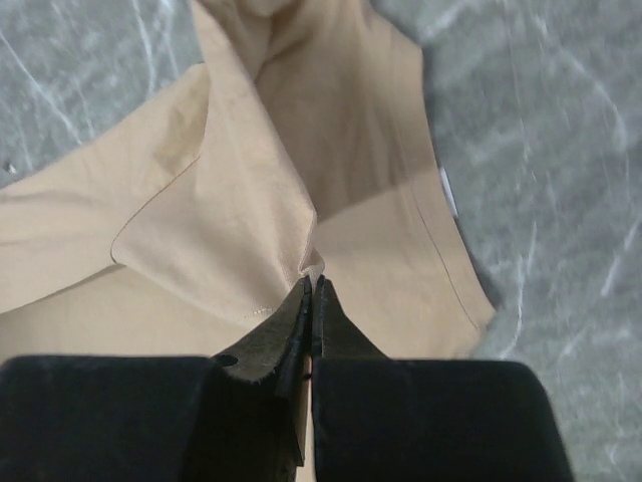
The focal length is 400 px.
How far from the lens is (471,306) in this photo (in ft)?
0.84

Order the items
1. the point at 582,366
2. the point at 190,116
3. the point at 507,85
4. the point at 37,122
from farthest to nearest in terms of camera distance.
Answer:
the point at 37,122
the point at 190,116
the point at 582,366
the point at 507,85

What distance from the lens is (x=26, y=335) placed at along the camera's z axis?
42.6 cm

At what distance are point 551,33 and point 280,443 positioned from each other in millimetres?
235

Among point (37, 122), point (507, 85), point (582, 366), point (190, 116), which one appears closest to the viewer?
point (507, 85)

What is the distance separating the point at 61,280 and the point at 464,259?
0.36 m

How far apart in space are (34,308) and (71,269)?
0.307 ft

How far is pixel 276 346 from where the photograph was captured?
8.3 centimetres

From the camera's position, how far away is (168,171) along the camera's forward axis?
0.981 feet

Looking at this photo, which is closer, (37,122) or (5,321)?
(37,122)

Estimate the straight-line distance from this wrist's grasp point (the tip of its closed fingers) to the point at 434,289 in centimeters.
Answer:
13.5

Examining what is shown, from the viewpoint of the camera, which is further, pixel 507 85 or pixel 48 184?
pixel 48 184

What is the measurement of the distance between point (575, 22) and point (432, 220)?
12.6 cm

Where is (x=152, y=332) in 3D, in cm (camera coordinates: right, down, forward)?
(-16.1, 8.6, 35.9)

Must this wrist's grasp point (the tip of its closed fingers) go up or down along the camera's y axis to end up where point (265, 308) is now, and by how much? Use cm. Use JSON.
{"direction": "down", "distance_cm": 3.1}

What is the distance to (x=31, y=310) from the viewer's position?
1.349 feet

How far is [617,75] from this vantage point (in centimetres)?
20.0

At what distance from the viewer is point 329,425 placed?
31 mm

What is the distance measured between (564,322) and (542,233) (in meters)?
0.06

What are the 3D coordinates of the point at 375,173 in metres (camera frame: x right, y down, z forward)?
(0.030, -0.042, 0.254)

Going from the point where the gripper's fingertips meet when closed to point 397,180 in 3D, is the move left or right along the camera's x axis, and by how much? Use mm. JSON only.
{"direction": "right", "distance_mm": 49}

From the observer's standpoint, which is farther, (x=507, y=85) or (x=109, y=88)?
(x=109, y=88)

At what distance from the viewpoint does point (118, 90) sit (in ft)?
1.00

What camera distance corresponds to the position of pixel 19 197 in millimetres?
365

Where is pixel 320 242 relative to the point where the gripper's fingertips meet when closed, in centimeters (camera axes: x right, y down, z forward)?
(-0.1, -1.6, 12.9)

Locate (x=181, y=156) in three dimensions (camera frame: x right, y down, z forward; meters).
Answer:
(-0.111, -0.062, 0.294)

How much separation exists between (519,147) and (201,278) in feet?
0.73
